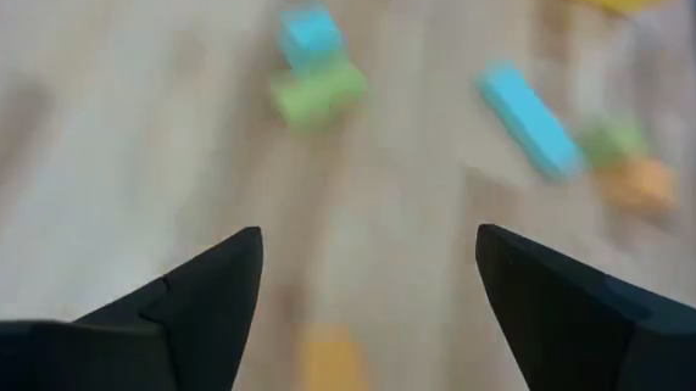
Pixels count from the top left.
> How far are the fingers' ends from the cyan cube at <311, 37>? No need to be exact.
0.18 meters
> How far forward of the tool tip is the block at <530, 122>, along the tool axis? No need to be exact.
0.19 meters
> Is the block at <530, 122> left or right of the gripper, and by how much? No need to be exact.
right 0.14 meters
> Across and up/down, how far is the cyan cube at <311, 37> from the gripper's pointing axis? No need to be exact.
left 0.02 meters, up 0.05 meters
